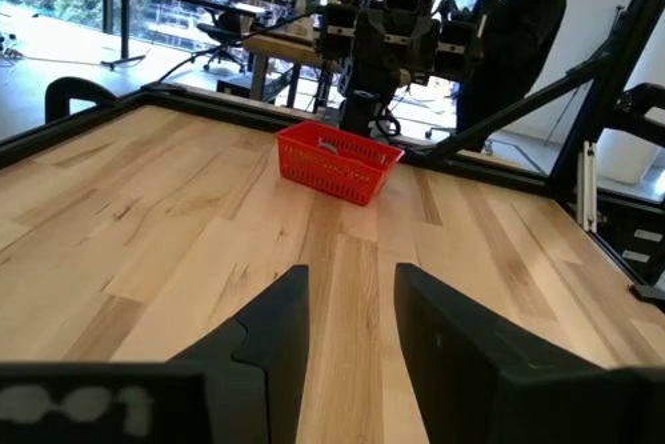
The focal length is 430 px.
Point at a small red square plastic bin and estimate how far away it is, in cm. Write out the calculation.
Pixel: (333, 162)
Endpoints: (278, 143), (386, 179)
Size in pixels = sqrt((386 - 278)^2 + (179 - 143)^2) = 114 px
Actual size: about 14.5 cm
Depth = focal length * actual size / size in pixels = 430 * 14.5 / 114 = 54.7 cm
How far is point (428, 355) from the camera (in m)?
0.084
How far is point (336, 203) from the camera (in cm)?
53.9
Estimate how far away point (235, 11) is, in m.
3.165
